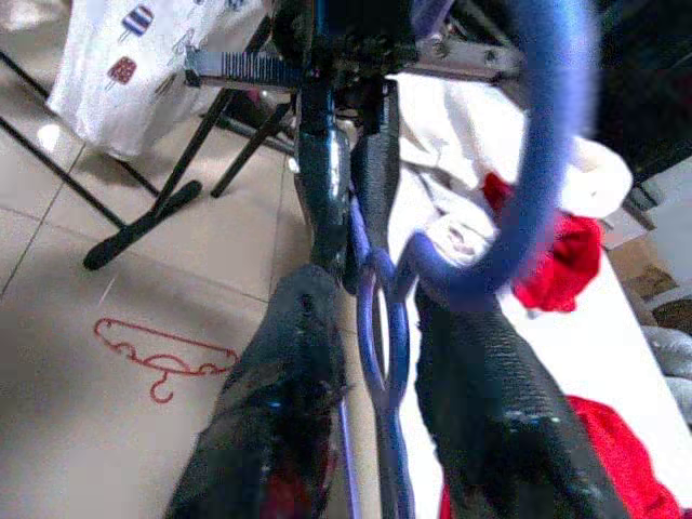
Question: Is point (327, 289) at a shallower depth than point (569, 129)? Write 1 for yes and 0 for no.
Answer: 0

Question: Tell me the distance from the camera to point (144, 263).
Answer: Looking through the camera, point (144, 263) is about 100.6 centimeters away.

Question: Depth estimate for point (338, 386), please.
Answer: The estimated depth of point (338, 386) from the camera is 7.0 centimeters.

Question: Estimate how far from the lens point (477, 373) is.
Answer: From the viewpoint of this photo, point (477, 373) is 6.3 centimeters away.

Question: Depth to point (22, 203), please.
Answer: In this image, the depth of point (22, 203) is roughly 91.0 centimeters.

